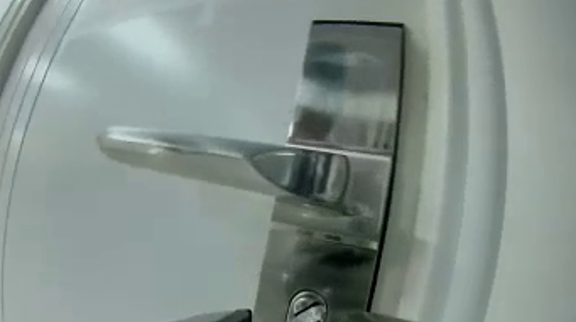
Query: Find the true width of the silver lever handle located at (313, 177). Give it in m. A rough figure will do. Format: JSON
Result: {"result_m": 0.02}
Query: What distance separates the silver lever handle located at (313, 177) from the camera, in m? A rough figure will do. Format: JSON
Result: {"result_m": 0.09}
